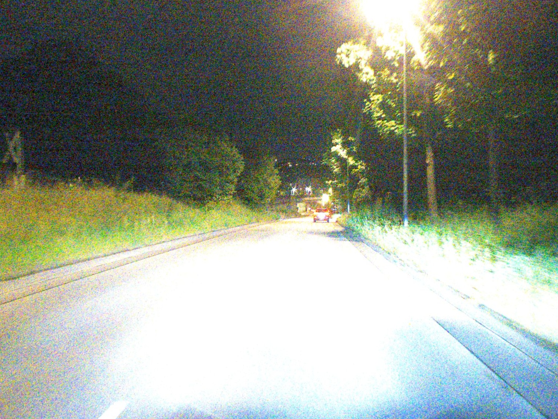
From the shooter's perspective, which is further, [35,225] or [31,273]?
[35,225]

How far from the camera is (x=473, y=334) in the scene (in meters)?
7.73

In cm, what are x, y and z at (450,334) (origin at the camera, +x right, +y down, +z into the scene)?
(209, 146, 765)

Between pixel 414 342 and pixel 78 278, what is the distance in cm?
856

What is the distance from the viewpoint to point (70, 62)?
54880 mm

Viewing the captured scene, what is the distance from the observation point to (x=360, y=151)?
1416 inches

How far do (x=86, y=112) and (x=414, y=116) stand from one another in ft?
126

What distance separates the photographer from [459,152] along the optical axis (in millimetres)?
38884

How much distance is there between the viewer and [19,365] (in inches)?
246

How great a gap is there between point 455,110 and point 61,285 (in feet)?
33.4

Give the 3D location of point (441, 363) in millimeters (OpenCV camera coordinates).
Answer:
(1611, 1458, 6241)

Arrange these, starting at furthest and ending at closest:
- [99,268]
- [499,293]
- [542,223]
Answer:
[99,268]
[542,223]
[499,293]

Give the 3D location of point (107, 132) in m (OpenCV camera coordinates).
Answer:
(-15.09, -6.51, 57.04)

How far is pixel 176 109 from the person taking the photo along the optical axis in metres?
43.8

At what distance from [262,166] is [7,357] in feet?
231

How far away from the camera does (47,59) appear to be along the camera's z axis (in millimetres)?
57273

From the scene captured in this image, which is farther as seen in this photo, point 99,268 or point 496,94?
point 99,268

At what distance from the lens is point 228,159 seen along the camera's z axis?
42.3 m

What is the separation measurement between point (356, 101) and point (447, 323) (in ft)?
86.5

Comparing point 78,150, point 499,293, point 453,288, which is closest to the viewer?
point 499,293

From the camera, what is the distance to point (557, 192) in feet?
90.6

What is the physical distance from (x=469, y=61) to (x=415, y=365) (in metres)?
10.7

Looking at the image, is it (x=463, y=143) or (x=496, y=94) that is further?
(x=463, y=143)
